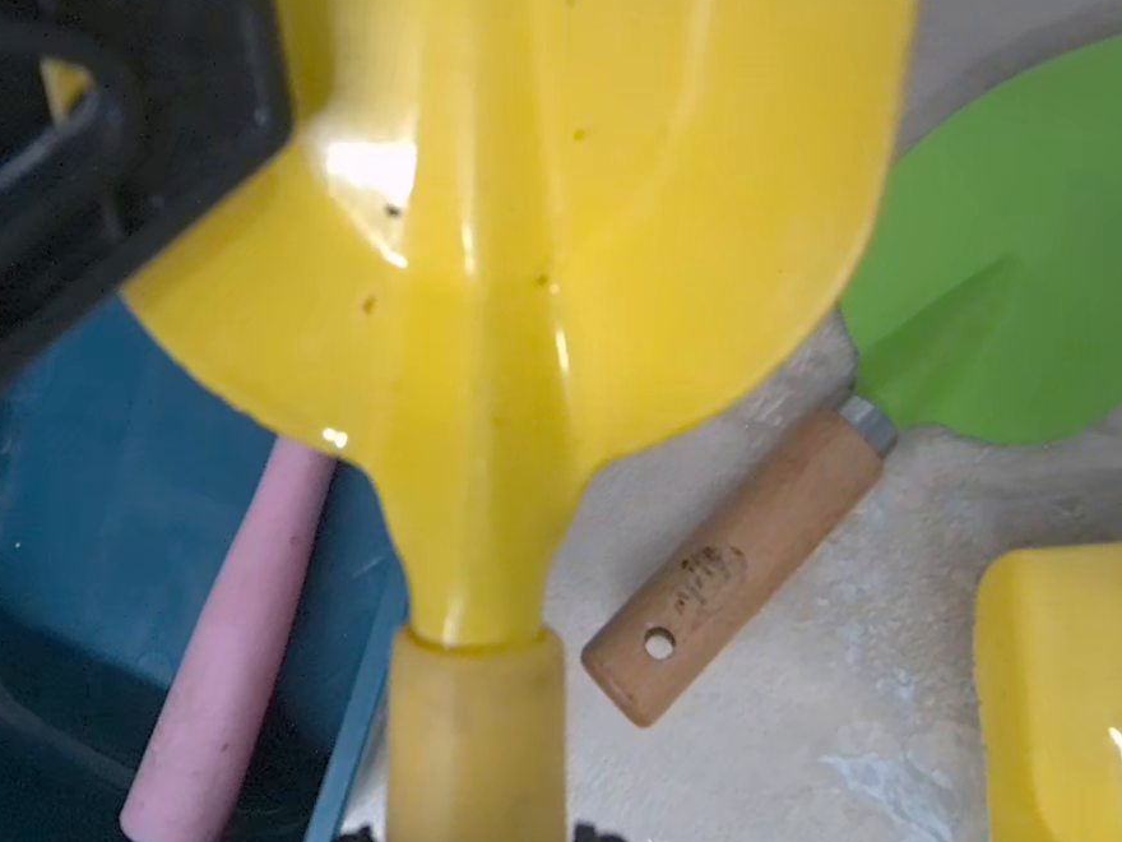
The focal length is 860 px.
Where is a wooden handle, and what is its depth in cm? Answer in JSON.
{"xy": [741, 555], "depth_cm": 19.7}
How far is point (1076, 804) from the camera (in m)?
0.188
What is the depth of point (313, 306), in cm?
8.6
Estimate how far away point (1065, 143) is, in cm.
20.8
